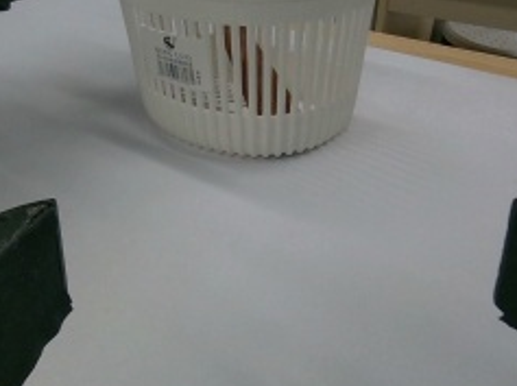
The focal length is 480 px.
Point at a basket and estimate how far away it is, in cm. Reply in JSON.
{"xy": [247, 49], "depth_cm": 24.4}
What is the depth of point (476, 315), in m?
0.19
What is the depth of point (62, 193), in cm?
26.8
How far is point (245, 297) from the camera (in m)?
0.20
